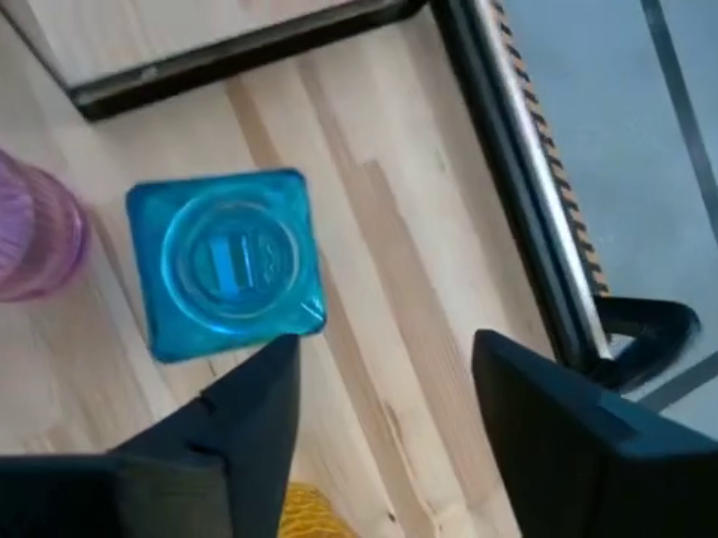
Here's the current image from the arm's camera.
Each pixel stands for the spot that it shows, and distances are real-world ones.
the spot at pixel <280, 419>–the spot at pixel <57, 298> distance: 210 millimeters
farthest of the spot at pixel <687, 147> and the spot at pixel <57, 298>: The spot at pixel <687, 147>
depth offset the spot at pixel <646, 217> relative to the spot at pixel <406, 166>: 1172 millimeters
